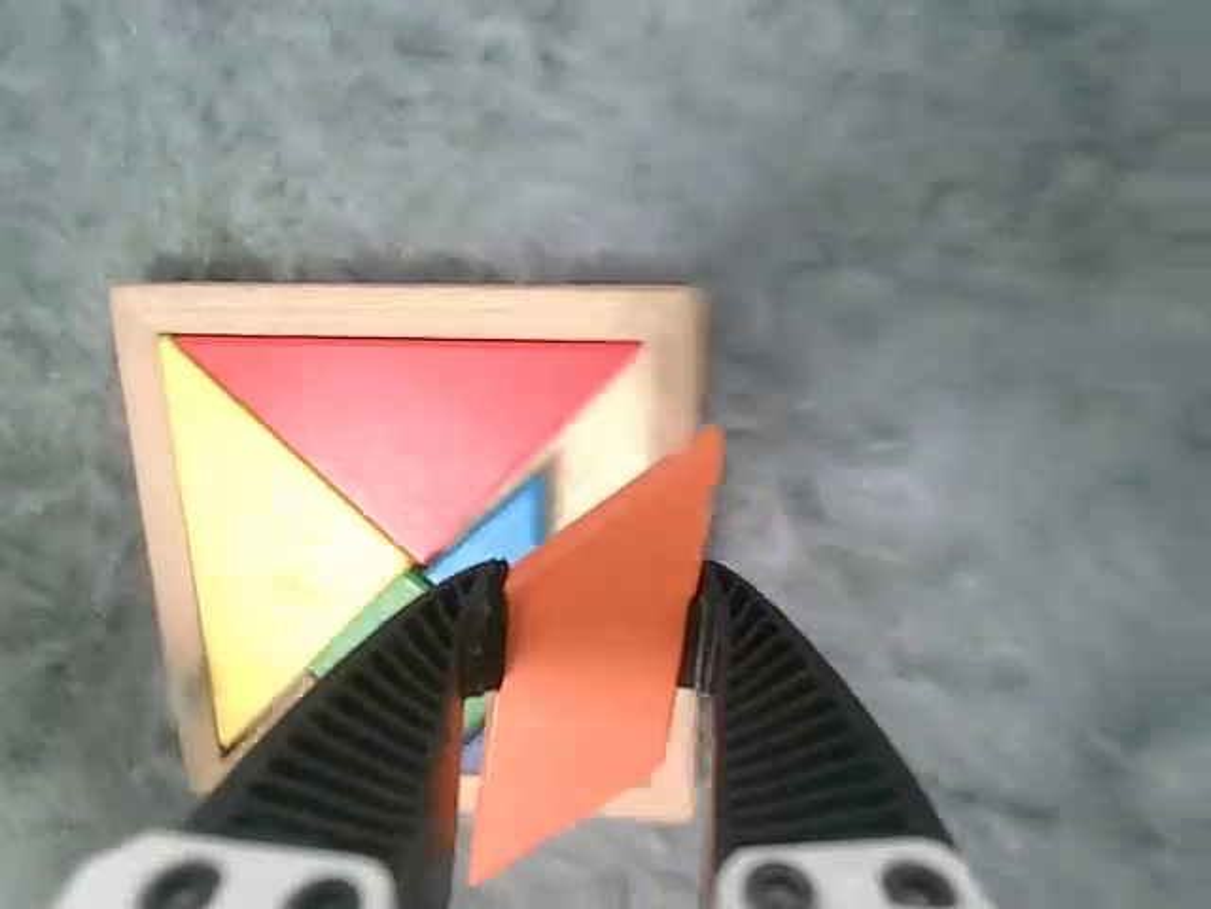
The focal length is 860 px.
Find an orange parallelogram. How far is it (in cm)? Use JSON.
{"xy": [596, 652], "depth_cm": 12.1}
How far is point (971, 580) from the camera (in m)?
0.19
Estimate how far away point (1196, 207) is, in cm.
16.4
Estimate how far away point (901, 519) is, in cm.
18.5
